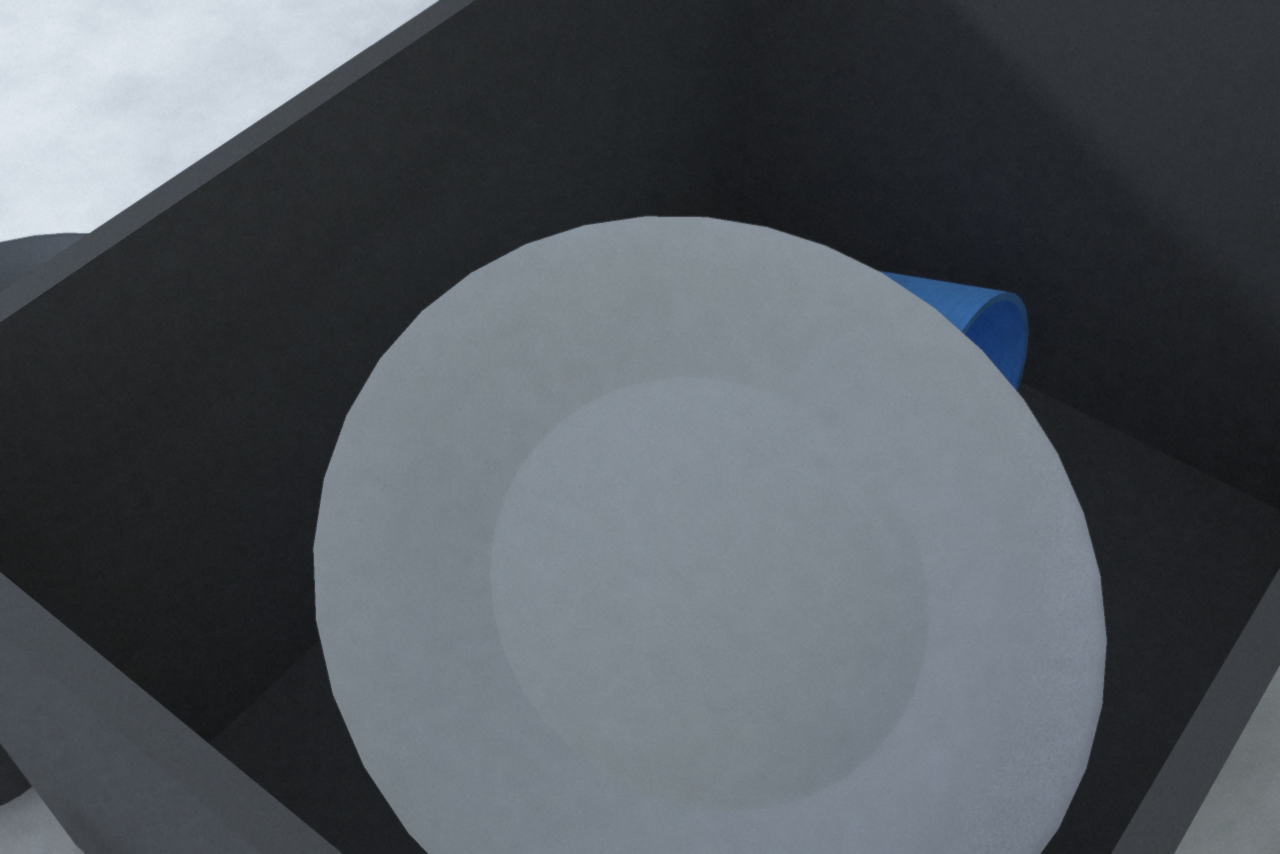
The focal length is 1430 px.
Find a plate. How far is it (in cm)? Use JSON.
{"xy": [705, 563], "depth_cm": 45.1}
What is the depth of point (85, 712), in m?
0.294
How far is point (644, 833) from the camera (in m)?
0.408
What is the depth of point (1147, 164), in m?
0.520
